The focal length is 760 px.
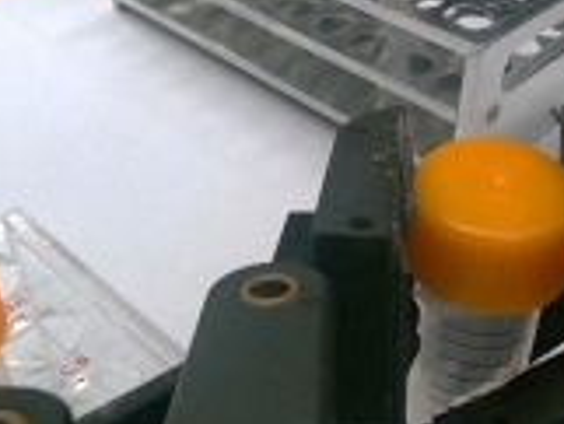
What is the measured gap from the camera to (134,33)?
42.0 centimetres

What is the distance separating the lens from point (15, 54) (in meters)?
0.407

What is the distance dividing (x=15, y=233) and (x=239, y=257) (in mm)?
105

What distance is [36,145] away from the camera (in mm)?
347

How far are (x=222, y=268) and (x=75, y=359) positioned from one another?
117mm

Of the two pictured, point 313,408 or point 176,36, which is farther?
point 176,36

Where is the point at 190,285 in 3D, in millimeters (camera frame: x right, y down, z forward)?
(-31, 26, 282)

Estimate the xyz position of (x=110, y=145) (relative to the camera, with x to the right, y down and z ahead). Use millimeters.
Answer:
(-73, -29, 345)

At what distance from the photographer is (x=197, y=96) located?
37.3 cm

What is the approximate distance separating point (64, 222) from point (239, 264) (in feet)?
0.235

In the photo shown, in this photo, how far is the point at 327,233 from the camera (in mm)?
72

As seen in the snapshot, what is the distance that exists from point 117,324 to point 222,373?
11.8 cm

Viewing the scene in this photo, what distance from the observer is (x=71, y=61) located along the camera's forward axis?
40.0 cm

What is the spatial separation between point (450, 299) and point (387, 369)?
0.016 meters

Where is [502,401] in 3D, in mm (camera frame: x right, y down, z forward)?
(29, 25, 97)

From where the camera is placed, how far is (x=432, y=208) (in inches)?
3.50

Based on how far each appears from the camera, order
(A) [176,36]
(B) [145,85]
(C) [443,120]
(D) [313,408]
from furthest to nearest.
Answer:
1. (A) [176,36]
2. (B) [145,85]
3. (C) [443,120]
4. (D) [313,408]

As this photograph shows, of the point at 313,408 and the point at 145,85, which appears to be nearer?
the point at 313,408

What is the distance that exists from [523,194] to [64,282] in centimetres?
12.7

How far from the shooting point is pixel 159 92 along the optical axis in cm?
37.6

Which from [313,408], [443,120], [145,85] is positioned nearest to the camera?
[313,408]

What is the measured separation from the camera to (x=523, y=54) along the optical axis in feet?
0.931
